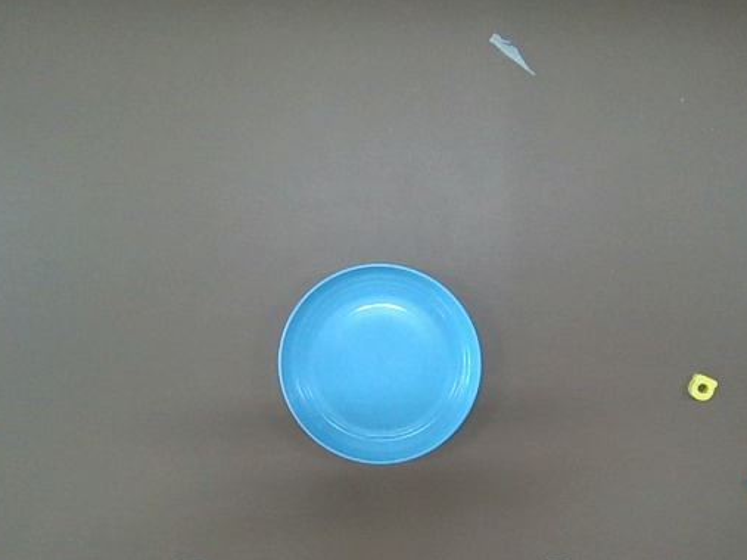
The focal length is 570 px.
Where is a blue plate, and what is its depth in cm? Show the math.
Pixel: (379, 348)
Edges: (279, 364), (481, 364)
Size in the image = 481 - 279 = 202 px
Physical size: about 19.7 cm
Depth = focal length * physical size / size in the image = 570 * 19.7 / 202 = 55.6 cm
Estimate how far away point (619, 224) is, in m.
0.569
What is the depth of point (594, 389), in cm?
59.0
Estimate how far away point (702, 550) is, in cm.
61.5
